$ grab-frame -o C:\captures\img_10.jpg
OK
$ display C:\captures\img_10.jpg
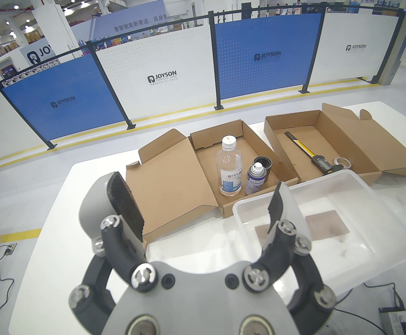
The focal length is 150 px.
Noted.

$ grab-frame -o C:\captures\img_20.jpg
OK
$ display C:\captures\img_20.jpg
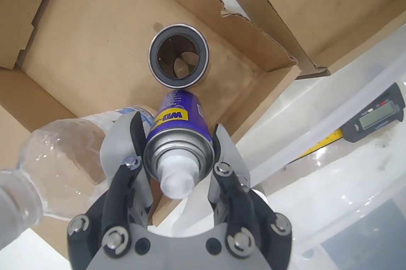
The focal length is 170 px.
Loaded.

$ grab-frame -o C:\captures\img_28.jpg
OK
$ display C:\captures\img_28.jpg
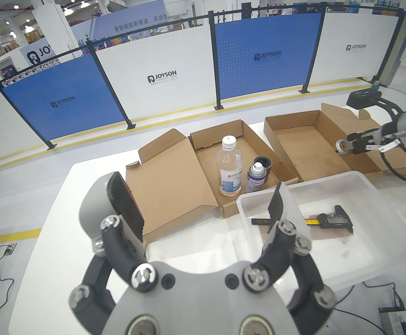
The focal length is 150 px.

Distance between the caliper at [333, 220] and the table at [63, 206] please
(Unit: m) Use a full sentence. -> From the caliper at [333, 220] to the table at [63, 206] it is 0.823 metres.
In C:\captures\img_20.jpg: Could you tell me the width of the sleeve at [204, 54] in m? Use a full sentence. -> A grasp on the sleeve at [204, 54] requires a jaw opening of about 0.051 metres.
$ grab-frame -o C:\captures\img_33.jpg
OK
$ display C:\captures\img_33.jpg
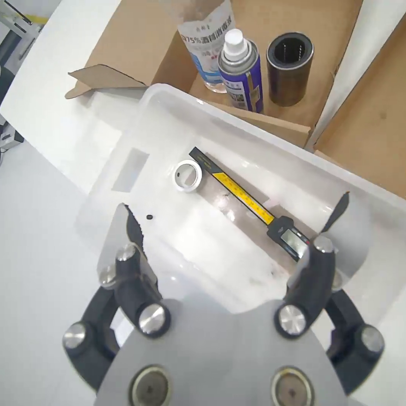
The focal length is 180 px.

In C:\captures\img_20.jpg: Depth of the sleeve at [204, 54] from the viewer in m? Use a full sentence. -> The sleeve at [204, 54] is at a depth of 0.133 metres.
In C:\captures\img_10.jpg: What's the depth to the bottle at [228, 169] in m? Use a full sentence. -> The bottle at [228, 169] sits 0.367 metres from the camera.
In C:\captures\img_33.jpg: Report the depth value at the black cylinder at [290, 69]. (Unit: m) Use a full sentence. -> Along the camera's viewing axis, the black cylinder at [290, 69] is 0.191 metres out.
